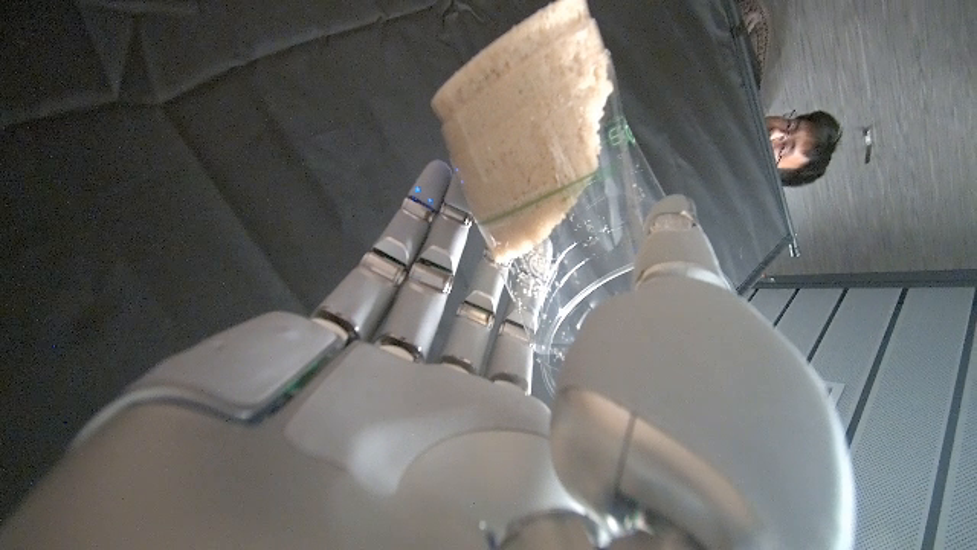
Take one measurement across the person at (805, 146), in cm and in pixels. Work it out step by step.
Physical size ≈ 21.7 cm
Edge pixels: (801, 114), (811, 183)
Apparent size = √((811 - 801)² + (183 - 114)²) = 70 px
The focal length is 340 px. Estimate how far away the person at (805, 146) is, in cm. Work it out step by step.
Distance from the camera = focal length × physical size / apparent size = 340 × 21.7 / 70 = 105.4 cm
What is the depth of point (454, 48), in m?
0.530
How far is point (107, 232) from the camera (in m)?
0.357
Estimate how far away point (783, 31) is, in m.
1.561
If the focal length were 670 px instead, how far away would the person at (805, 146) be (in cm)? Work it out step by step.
Distance from the camera = focal length × physical size / apparent size = 670 × 21.7 / 70 = 207.7 cm
